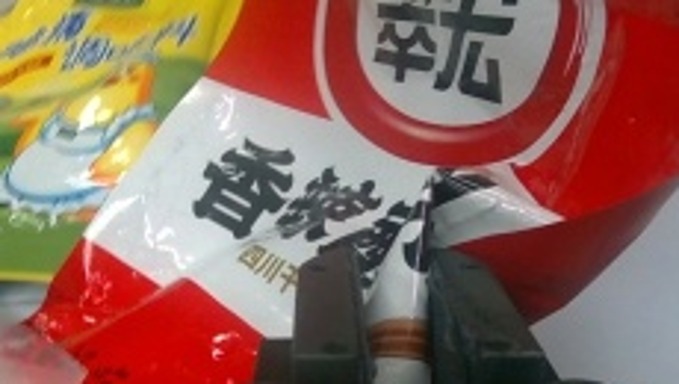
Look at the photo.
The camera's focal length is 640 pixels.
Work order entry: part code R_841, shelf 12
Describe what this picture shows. A dark two-jawed gripper is at a shiny red and white package with Chinese writing, with a yellow and green package beside it on the left.
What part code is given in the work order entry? R_841
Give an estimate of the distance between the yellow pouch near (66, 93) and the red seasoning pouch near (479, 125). The distance from the yellow pouch near (66, 93) to the red seasoning pouch near (479, 125) is 16.7 cm.
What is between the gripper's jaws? Part of a red and white package
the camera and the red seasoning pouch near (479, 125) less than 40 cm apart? Yes.
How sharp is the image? Somewhat blurry and low resolution
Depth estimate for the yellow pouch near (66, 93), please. The distance between the lens and the yellow pouch near (66, 93) is 24.4 cm.
